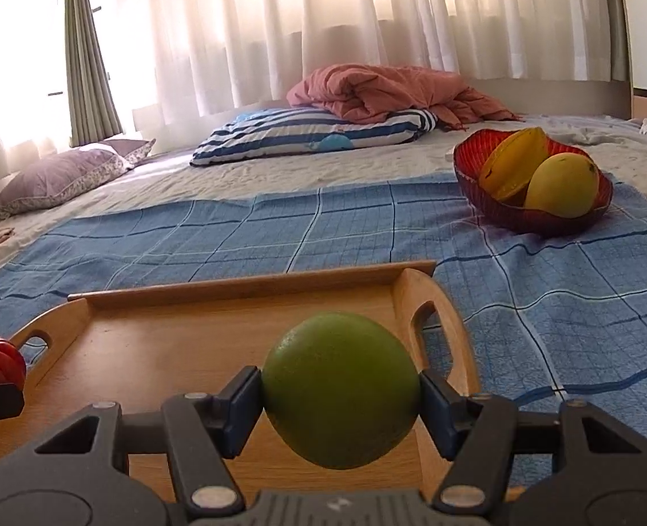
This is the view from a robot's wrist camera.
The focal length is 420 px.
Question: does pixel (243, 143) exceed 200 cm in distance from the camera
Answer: No.

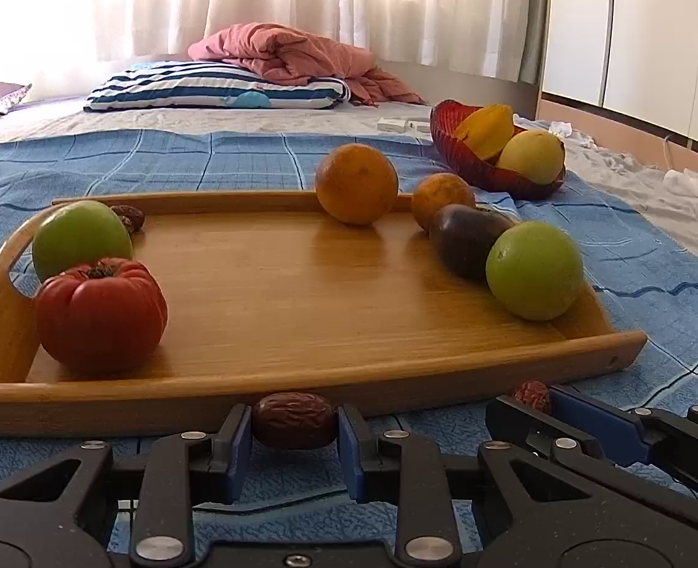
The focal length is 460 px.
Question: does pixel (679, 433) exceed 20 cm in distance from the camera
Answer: No.

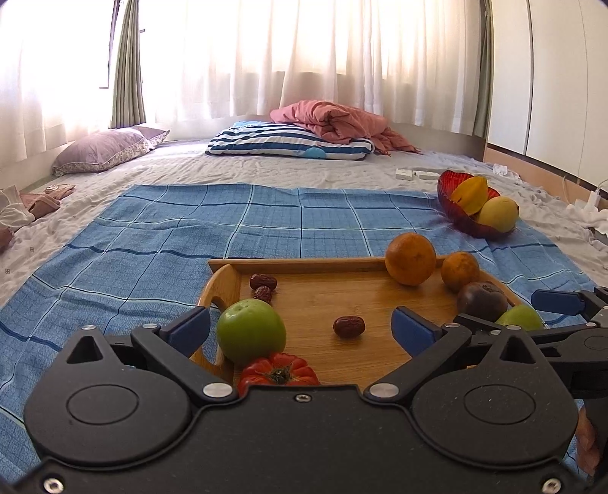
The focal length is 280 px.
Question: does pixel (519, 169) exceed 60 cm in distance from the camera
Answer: Yes.

